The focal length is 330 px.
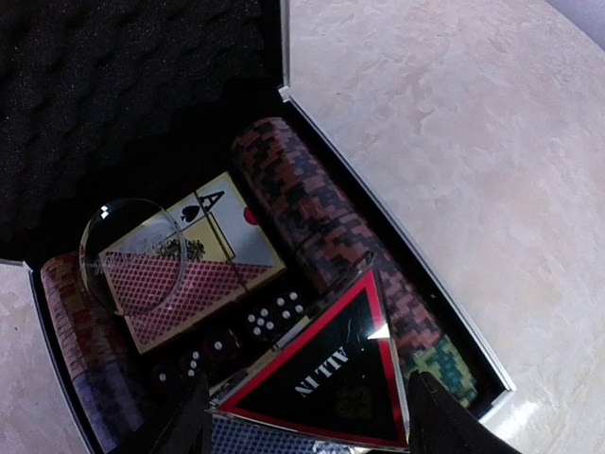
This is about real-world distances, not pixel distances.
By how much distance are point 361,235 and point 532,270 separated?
4.84 inches

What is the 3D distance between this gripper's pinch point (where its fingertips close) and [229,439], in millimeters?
72

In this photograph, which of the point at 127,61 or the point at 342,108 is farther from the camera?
the point at 342,108

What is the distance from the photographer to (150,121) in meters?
0.160

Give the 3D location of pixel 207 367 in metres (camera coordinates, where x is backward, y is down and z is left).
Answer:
(-0.151, 0.069, 0.047)

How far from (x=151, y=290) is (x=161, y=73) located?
108mm

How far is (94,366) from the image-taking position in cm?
13.2

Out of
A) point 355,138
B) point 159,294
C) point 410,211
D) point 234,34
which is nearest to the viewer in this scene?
point 234,34

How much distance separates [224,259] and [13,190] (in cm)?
12.0

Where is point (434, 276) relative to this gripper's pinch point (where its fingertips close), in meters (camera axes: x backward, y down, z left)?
(-0.053, -0.028, -0.060)

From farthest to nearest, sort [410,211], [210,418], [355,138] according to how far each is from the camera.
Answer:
1. [355,138]
2. [410,211]
3. [210,418]

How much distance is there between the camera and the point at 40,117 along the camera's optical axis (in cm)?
10.5

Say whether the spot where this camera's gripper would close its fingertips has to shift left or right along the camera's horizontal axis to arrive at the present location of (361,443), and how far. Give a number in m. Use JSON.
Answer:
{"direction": "right", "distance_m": 0.017}

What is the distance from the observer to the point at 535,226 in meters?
0.183

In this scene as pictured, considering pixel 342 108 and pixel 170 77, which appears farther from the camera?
pixel 342 108

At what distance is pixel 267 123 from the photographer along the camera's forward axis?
0.170 m

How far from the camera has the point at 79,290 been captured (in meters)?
0.149

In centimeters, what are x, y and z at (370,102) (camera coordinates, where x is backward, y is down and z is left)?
(-22.5, -8.9, -4.7)

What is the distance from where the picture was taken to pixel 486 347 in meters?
0.133

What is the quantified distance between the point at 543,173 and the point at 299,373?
220 millimetres

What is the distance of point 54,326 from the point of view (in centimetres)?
14.2

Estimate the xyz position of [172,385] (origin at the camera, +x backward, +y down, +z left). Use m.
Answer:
(-0.148, 0.080, 0.067)

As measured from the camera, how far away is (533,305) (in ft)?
0.546

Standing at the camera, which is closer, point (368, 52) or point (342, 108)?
point (342, 108)

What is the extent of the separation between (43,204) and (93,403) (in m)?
0.112

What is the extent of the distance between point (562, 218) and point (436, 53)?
16.6 cm

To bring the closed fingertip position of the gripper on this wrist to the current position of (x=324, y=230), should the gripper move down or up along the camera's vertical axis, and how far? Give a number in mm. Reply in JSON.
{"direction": "up", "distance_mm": 49}
